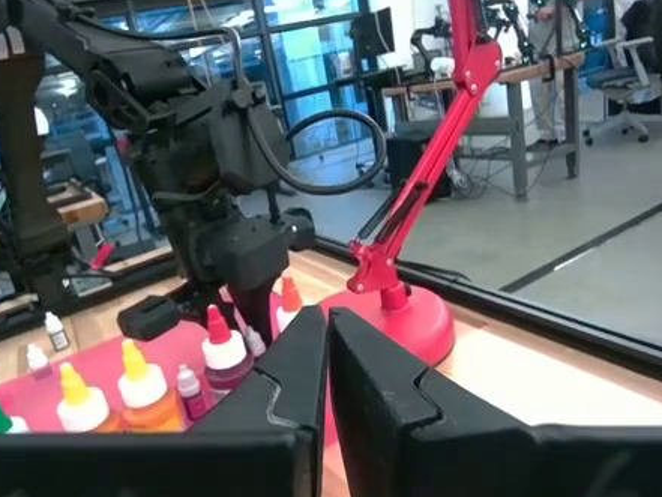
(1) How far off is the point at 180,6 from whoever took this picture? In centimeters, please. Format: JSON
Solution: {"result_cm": 362.5}
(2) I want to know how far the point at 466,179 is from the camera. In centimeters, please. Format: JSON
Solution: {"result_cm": 353.3}
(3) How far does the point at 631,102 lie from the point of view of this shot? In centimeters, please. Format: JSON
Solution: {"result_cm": 401.8}
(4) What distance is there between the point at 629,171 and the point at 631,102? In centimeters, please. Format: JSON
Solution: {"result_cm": 113.5}
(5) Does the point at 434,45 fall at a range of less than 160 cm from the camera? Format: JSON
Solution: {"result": false}
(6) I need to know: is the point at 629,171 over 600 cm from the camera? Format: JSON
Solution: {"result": false}
